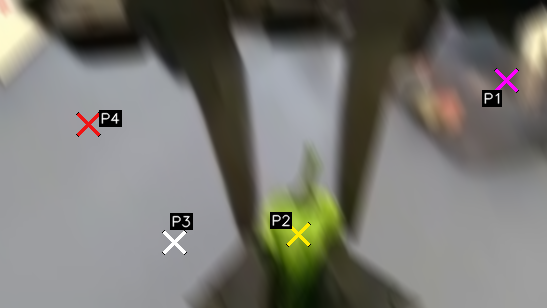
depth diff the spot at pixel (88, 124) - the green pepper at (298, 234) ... 26.3 centimetres
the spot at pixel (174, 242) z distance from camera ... 29.0 centimetres
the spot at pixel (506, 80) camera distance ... 47.4 centimetres
